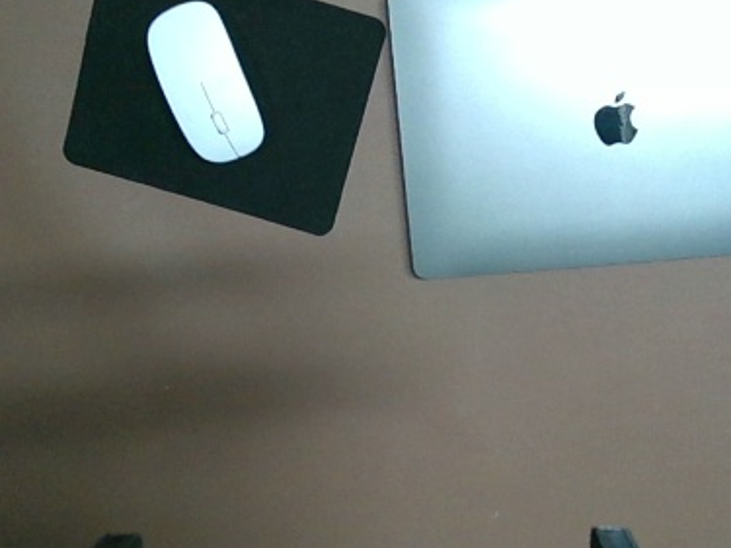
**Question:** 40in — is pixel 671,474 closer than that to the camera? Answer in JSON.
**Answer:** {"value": true}

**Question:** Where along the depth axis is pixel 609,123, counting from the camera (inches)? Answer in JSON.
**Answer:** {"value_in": 20.6}

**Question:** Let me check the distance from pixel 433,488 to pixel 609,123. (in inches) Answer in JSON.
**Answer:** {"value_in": 12.3}

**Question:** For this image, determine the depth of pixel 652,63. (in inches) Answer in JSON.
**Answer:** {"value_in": 20.2}

